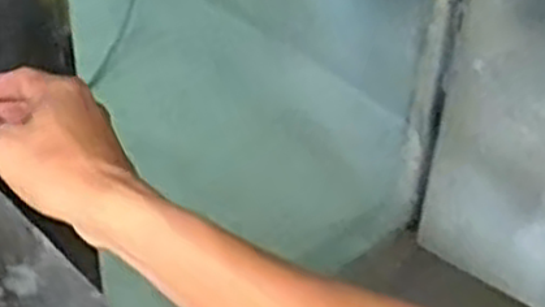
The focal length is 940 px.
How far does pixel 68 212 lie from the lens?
1.558 feet

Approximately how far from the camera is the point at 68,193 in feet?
1.547

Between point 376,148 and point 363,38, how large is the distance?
24.9 centimetres

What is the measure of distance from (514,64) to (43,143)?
1100 mm

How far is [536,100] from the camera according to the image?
4.827 feet

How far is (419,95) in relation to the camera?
1.662 m

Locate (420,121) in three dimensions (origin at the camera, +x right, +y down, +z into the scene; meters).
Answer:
(0.262, -0.056, 1.692)

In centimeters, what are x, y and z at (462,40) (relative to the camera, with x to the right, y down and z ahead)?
(29.9, -17.7, 151.2)

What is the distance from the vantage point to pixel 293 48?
215.4 centimetres

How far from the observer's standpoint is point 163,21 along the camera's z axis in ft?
7.388

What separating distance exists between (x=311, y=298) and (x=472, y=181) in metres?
1.250

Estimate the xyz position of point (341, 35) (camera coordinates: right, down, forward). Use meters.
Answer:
(0.150, -0.257, 2.079)

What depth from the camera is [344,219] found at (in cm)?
186.8

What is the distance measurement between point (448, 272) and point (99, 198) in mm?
1422

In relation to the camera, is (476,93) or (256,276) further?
(476,93)

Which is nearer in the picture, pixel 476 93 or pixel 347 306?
pixel 347 306

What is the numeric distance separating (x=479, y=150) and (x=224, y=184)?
22.96 inches

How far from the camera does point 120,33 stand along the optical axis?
2.273m

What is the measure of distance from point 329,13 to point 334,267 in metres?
0.569

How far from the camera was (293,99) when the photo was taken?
2.167m
